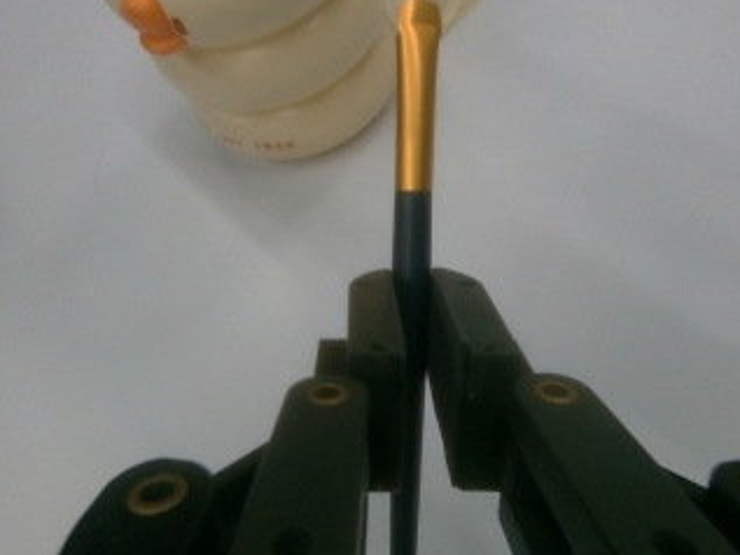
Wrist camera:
- camera range to the holder at (271,78): 180 millimeters
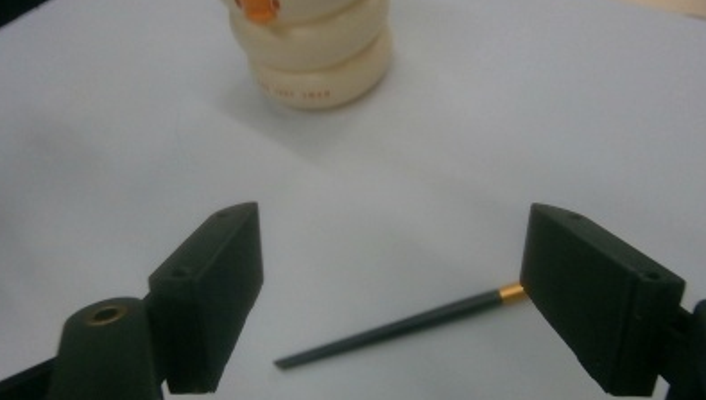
- camera range to the dark-handled brush at (398,330): 177 millimeters
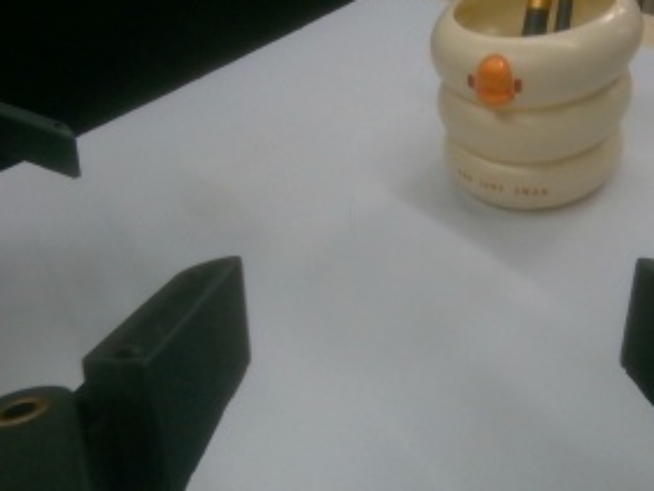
- camera range to the holder at (534,91): 218 millimeters
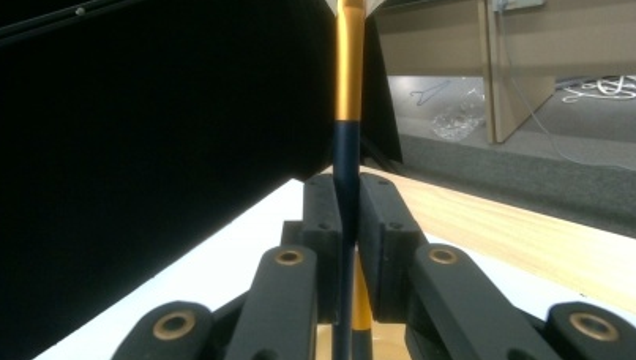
- camera range to the surface at (576,97): 1674 millimeters
